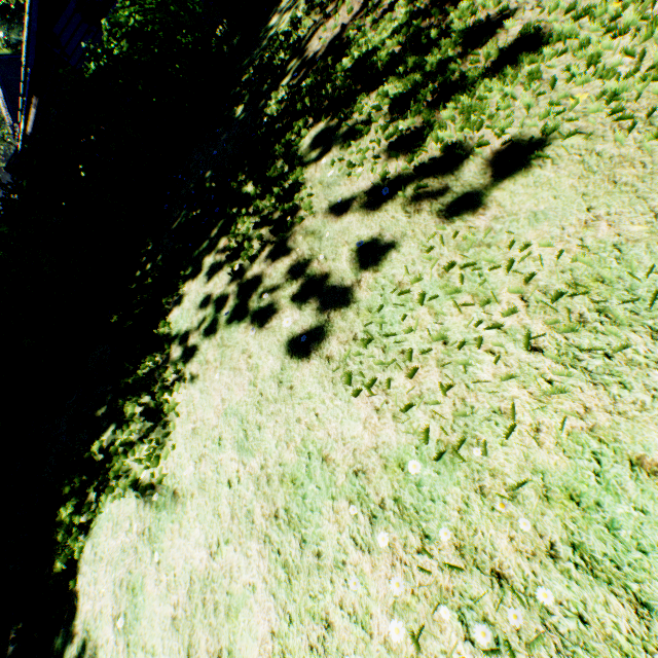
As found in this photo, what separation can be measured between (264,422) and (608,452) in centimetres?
237

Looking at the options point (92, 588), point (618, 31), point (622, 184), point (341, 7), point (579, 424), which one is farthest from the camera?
point (341, 7)

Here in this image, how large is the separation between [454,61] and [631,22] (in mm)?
1417

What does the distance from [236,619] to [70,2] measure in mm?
18586

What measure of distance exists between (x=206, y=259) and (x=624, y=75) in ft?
16.0

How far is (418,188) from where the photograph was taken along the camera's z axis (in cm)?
299

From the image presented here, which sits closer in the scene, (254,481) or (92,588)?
(254,481)

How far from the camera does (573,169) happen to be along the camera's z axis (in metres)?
2.28

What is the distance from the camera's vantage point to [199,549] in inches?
112

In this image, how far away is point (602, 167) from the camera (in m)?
2.16

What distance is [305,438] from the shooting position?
2639 mm

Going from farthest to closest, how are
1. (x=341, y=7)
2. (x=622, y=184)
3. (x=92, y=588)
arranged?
(x=341, y=7)
(x=92, y=588)
(x=622, y=184)

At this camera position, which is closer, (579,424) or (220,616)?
(579,424)

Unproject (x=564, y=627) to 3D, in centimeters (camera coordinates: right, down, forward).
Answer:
(103, 131, 144)

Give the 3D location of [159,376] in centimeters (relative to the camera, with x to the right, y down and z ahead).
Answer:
(-233, 66, 454)

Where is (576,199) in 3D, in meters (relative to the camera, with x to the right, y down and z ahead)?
(1.64, -0.86, 2.19)

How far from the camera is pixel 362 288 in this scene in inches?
116

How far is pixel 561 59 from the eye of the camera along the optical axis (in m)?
2.65

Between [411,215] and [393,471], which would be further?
[411,215]

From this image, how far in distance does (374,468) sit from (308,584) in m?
0.85

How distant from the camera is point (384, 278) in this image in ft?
9.36

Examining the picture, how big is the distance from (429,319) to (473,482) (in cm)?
112

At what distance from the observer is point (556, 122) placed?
2480 mm
